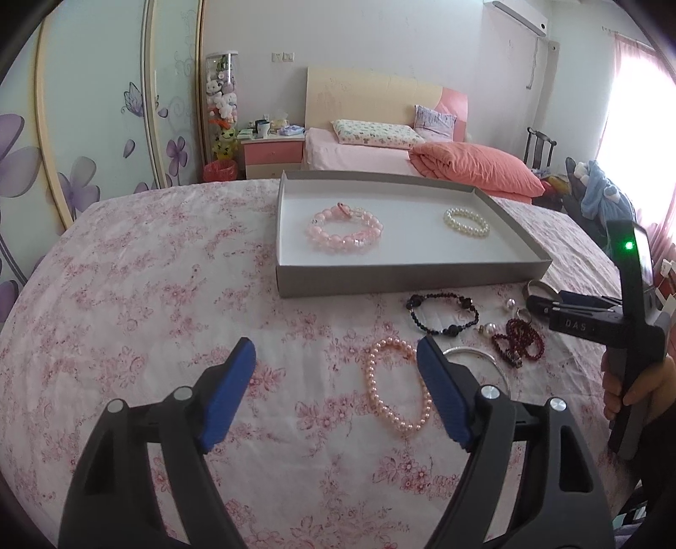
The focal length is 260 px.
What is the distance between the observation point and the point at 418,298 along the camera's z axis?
21.2 cm

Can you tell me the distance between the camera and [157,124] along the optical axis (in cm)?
100.2

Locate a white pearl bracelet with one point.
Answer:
[466,222]

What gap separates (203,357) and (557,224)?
68.1 centimetres

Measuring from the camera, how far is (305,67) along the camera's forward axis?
1.542 meters

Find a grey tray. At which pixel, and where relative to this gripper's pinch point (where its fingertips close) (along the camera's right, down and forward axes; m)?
(404, 276), offset (0.057, -0.034, 0.081)

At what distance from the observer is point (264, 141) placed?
162.0cm

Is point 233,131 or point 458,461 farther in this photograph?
point 233,131

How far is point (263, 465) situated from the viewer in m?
0.115

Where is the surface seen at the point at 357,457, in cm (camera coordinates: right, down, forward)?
(1.2, 10.6, 12.5)

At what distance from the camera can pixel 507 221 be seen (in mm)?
322

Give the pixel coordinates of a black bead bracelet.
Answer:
(443, 313)

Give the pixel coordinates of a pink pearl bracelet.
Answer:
(398, 391)

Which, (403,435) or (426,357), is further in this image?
(403,435)

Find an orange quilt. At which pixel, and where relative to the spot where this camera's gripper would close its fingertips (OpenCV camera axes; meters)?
(472, 168), offset (0.649, -0.548, 0.911)

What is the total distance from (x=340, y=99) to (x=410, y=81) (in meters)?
0.637

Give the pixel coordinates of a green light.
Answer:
(629,245)

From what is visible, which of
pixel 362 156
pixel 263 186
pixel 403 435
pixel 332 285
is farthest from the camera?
pixel 362 156

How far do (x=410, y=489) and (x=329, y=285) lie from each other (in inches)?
6.33

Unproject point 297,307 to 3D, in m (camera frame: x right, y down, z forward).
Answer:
(-0.032, 0.026, 0.206)

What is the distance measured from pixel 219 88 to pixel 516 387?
2.144 metres

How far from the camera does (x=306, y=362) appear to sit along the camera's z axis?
0.170 metres

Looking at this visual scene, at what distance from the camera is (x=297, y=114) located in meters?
1.810
